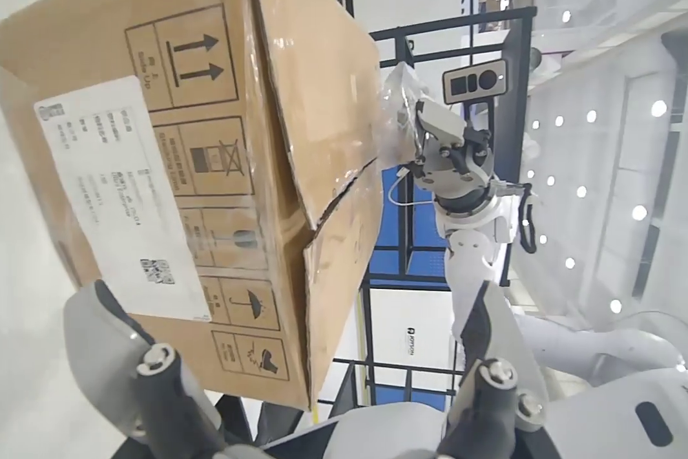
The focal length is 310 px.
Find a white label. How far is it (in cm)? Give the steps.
Position in the image: (119, 196)
Edge pixels: (84, 87), (154, 316)
Size in the image = √((154 − 84)² + (316 − 87)²) = 239 px
Real size ≈ 11.9 cm
Depth = focal length × real size / size in the image = 310 × 11.9 / 239 = 15.4 cm
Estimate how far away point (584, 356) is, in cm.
57.0
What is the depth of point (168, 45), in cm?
11.0
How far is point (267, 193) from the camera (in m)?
0.129
